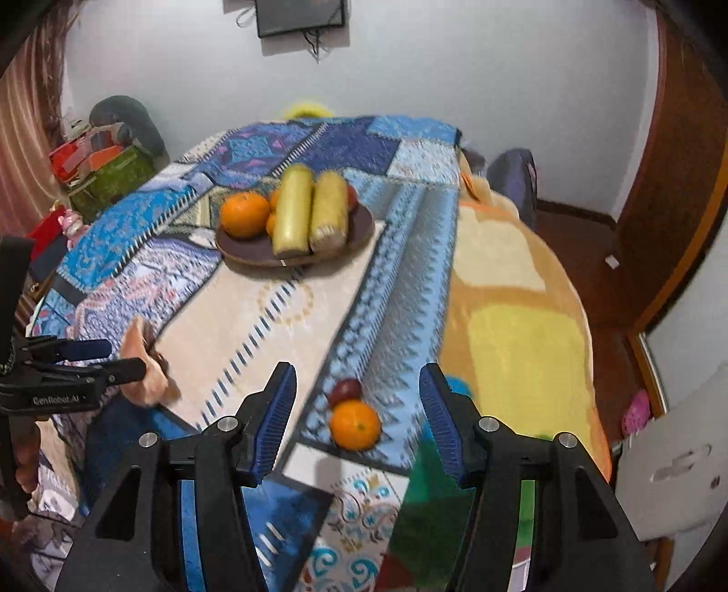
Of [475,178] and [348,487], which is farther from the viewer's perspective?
[475,178]

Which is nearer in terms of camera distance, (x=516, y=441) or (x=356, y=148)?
(x=516, y=441)

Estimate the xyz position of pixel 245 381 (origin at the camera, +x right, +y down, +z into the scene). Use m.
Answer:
(-0.086, 0.062, 0.200)

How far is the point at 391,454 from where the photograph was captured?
171 mm

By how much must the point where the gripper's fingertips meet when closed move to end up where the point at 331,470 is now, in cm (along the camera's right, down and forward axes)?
(-1.7, 7.5, 3.3)

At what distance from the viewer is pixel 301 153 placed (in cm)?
50.9

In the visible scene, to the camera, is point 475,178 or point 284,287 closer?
point 284,287

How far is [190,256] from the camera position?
309mm

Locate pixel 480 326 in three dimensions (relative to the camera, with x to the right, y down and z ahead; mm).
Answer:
(111, 22, 233)

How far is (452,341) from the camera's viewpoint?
0.736 ft

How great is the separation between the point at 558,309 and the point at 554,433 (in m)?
0.14

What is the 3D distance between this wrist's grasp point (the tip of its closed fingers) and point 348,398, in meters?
0.07

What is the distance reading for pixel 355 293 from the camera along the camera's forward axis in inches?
10.46

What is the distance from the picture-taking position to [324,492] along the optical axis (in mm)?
151

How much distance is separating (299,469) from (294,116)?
1.45 m

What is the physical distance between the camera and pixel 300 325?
0.24 meters

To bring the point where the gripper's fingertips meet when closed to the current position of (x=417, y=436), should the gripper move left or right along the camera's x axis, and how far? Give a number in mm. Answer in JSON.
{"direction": "right", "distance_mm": 42}

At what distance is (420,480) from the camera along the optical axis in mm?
157

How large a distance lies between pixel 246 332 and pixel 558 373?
28.5cm

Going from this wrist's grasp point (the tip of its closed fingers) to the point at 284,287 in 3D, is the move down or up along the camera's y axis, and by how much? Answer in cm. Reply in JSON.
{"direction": "up", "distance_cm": 5.1}

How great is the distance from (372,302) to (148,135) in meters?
1.68

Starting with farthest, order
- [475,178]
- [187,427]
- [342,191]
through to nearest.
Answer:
[475,178] → [342,191] → [187,427]

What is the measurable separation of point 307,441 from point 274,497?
4.8 centimetres

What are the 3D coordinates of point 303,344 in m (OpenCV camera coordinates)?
(-0.043, 0.035, 0.229)

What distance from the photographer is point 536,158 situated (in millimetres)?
1188

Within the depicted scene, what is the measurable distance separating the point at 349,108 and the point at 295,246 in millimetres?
1237

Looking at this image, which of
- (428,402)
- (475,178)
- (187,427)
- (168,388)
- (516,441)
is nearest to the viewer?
(516,441)
